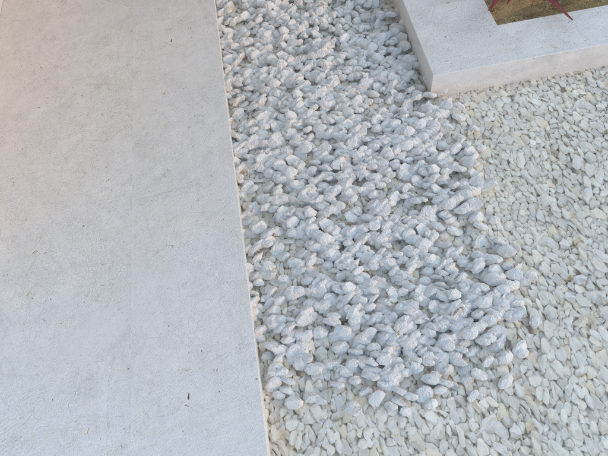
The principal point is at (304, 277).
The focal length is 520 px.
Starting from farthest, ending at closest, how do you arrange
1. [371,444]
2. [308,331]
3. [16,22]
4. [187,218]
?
[16,22], [187,218], [308,331], [371,444]

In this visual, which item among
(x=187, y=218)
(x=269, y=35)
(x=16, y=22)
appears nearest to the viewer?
(x=187, y=218)

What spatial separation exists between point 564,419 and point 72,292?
162 centimetres

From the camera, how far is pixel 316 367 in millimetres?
1622

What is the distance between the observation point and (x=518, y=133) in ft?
6.66

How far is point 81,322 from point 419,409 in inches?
44.4

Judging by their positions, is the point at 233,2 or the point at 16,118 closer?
the point at 16,118

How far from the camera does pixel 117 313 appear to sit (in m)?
1.75

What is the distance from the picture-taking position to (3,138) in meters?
2.20

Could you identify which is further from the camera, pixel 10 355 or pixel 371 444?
pixel 10 355

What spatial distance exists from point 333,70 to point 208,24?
2.20 ft

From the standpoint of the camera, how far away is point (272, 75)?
2.26 metres

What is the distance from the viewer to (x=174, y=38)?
2.42m

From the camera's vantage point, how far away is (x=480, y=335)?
5.43 feet

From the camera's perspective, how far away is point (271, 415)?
1594 millimetres

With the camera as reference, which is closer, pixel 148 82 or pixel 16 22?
pixel 148 82

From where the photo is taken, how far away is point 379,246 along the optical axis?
1.82 metres

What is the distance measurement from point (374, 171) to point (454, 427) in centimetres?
98

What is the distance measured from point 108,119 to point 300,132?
814mm

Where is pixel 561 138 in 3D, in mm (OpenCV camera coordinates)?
(983, -529, 1998)

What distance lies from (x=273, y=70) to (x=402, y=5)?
65 centimetres

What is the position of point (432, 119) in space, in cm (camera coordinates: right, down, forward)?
(51, -62, 206)

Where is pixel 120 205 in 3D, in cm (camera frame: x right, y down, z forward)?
(-69, -27, 197)
